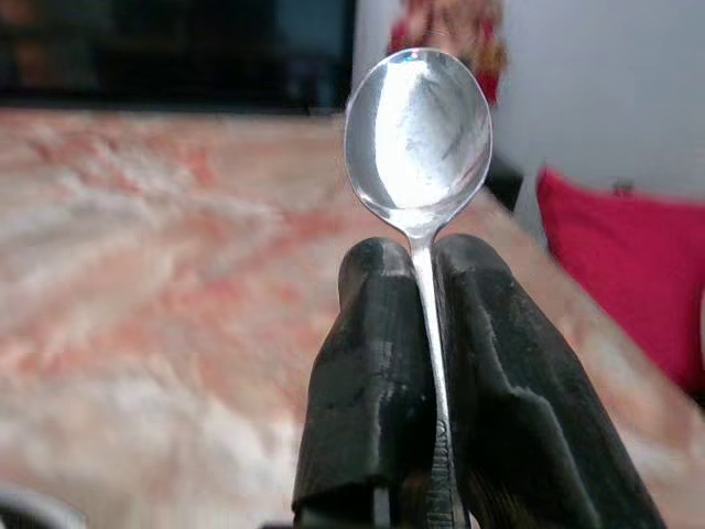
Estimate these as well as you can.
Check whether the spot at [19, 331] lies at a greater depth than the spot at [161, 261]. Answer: no
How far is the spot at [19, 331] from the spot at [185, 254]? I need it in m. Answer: 0.138
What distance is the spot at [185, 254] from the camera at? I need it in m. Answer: 0.404
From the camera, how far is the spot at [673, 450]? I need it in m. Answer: 0.263
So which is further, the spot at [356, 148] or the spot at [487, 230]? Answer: spot at [487, 230]
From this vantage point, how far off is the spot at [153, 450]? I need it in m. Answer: 0.237
